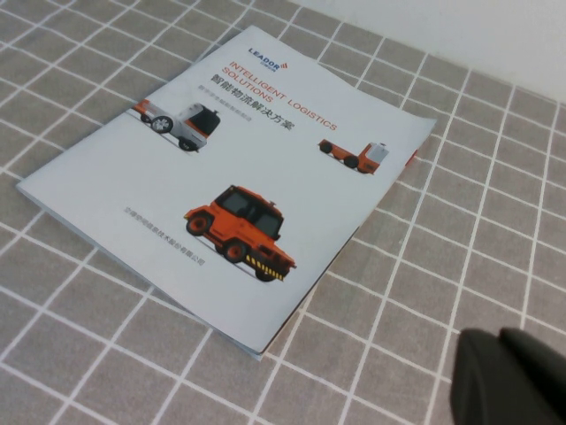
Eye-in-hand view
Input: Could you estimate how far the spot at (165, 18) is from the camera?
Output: ~21.1 inches
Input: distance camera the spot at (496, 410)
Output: ~3.2 inches
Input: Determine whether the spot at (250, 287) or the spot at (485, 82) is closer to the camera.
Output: the spot at (250, 287)
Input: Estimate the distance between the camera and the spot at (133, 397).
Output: ~12.1 inches
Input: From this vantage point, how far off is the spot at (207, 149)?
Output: ~17.0 inches
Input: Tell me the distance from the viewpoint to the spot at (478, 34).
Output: ~21.3 inches
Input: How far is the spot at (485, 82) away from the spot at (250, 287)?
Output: ~14.1 inches
